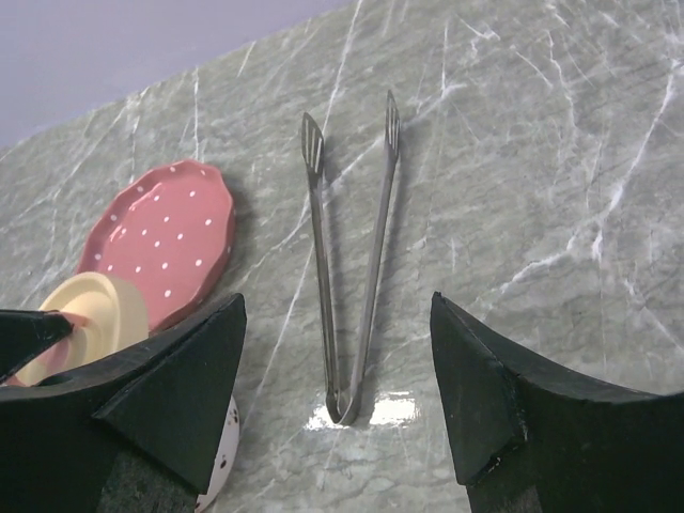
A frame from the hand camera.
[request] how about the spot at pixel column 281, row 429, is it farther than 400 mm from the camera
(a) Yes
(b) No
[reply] b
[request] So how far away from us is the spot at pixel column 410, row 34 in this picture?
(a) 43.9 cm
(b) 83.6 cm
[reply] a
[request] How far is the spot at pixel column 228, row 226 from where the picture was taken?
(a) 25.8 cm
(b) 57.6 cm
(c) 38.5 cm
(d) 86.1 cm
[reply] c
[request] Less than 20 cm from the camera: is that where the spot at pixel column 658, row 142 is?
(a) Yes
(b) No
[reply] b
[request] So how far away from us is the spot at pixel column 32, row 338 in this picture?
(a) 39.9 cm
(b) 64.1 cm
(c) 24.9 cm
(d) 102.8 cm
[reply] c
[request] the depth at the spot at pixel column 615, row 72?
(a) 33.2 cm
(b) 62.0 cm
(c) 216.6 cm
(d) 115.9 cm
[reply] a
